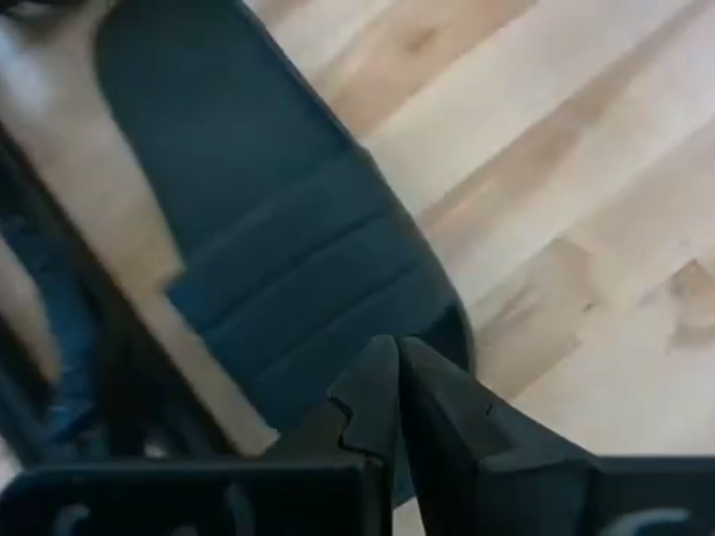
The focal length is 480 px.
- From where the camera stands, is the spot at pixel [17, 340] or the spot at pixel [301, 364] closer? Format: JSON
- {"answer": "spot at pixel [301, 364]"}
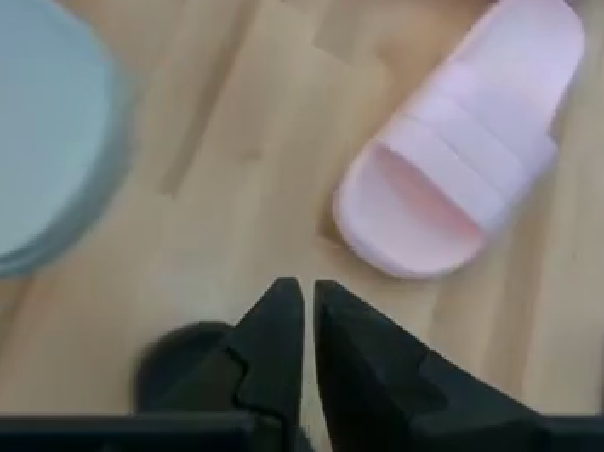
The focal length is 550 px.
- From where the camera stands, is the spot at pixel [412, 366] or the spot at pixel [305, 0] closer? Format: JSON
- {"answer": "spot at pixel [412, 366]"}
